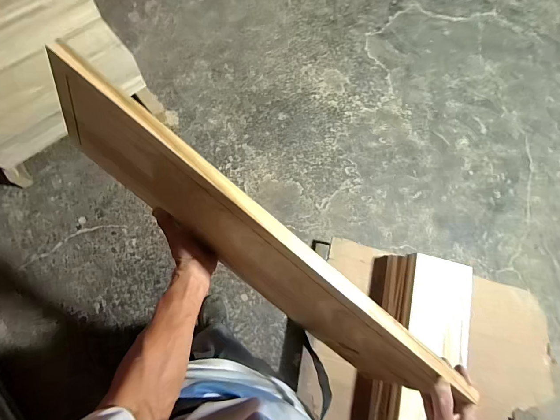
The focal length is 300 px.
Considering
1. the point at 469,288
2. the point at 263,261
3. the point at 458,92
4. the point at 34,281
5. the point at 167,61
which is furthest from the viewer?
the point at 458,92

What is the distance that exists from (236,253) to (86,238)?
1185mm

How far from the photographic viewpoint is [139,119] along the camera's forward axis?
33.3 cm

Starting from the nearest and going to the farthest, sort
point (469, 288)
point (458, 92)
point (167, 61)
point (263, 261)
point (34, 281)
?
point (263, 261) → point (469, 288) → point (34, 281) → point (167, 61) → point (458, 92)

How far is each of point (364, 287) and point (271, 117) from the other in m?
0.93

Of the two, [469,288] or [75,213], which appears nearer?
[469,288]

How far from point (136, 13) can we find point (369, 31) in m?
1.34

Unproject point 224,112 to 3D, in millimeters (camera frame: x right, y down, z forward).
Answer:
(-291, -505, 1537)

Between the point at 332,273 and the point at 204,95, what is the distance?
1.43 metres

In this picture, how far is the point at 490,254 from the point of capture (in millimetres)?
1466

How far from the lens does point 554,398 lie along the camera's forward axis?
3.955ft

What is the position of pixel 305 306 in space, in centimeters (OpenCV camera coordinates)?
(3.9, 15.4, 48.6)

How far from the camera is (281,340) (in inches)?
49.14

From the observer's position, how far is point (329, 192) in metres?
1.50

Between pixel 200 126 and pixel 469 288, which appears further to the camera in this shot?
pixel 200 126

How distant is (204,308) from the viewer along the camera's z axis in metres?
1.26

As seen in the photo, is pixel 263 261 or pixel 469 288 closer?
pixel 263 261

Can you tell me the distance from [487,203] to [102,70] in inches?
71.96

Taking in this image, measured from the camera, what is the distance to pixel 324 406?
1159mm

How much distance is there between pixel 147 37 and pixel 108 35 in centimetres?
47.2

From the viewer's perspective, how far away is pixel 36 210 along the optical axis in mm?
1342

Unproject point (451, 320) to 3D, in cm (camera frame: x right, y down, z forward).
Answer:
(58.4, 37.9, 108.5)

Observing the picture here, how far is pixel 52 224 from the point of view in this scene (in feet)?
4.31
